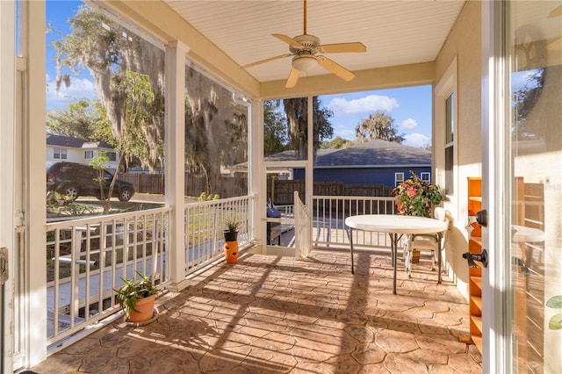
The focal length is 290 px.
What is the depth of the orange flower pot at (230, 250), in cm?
435.2
